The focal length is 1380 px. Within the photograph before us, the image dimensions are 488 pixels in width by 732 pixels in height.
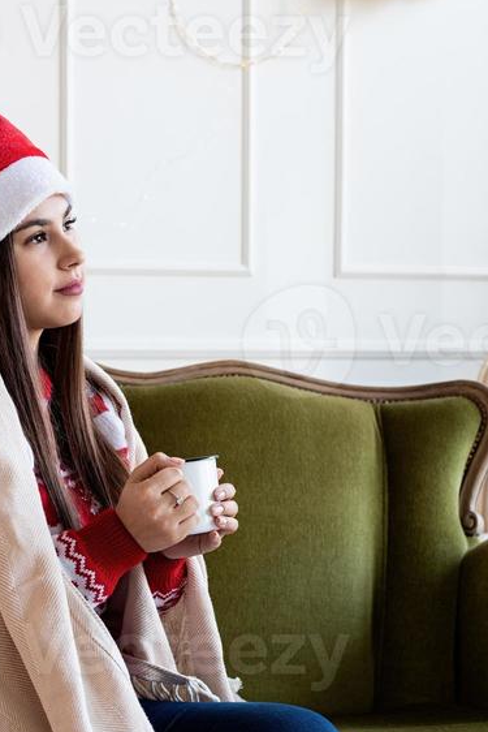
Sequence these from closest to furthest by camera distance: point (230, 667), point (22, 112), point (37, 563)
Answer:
point (37, 563) → point (230, 667) → point (22, 112)

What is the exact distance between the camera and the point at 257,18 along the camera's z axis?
3044 millimetres

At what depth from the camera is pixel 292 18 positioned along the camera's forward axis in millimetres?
3075

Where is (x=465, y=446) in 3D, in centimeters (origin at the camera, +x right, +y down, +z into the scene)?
(35, 13, 221)

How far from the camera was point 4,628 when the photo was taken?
137cm

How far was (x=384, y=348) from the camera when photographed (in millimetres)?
3147

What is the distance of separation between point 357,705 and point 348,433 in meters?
0.42

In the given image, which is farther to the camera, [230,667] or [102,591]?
[230,667]

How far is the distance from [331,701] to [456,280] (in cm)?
141

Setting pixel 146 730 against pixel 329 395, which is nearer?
pixel 146 730

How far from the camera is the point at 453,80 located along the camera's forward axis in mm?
3242

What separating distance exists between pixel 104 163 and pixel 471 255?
91 cm

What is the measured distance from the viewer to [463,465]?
2221 mm

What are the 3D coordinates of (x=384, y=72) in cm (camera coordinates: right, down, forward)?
(32, -67, 317)

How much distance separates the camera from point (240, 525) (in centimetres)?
209

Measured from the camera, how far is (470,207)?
10.7ft

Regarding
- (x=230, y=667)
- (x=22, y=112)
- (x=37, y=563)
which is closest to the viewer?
(x=37, y=563)

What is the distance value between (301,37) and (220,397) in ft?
4.05

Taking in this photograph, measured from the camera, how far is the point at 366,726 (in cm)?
192

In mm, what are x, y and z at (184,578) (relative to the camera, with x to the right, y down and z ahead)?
(-74, 263, 1708)

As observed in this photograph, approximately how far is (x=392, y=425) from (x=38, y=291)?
2.79ft

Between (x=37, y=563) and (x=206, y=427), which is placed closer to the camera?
(x=37, y=563)

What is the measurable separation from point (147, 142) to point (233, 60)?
27 centimetres
